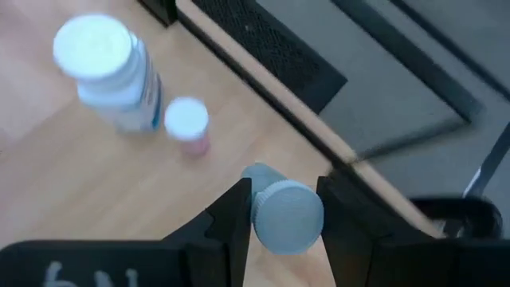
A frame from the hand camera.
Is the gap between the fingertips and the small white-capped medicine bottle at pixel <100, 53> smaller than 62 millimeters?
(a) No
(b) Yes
(a)

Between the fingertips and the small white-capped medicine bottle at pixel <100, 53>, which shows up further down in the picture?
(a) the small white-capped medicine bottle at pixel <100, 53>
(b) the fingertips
(b)

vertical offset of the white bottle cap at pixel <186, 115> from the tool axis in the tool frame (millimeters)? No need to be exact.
up by 16 millimeters

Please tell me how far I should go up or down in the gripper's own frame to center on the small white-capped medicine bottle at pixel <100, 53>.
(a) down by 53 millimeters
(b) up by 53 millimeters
(b)

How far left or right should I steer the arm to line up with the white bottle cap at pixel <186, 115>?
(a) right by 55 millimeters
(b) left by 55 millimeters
(b)

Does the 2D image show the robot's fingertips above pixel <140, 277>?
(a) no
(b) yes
(b)

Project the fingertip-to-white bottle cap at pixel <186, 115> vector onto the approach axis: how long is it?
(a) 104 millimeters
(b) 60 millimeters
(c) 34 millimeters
(b)

